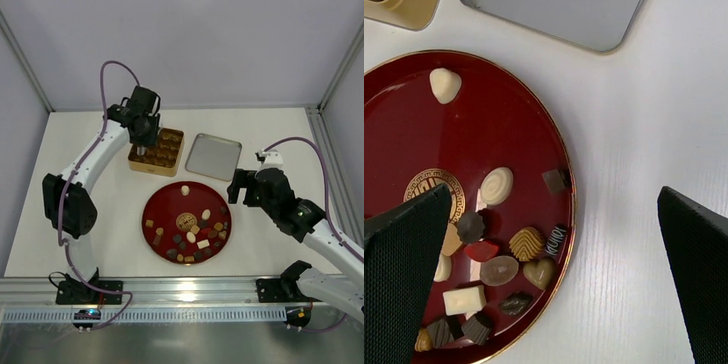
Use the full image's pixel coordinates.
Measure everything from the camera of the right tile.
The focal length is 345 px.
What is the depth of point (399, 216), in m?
0.105
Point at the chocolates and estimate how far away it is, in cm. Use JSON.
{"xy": [496, 270], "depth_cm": 30.4}
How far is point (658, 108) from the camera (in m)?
0.305
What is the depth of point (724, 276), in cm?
9.0
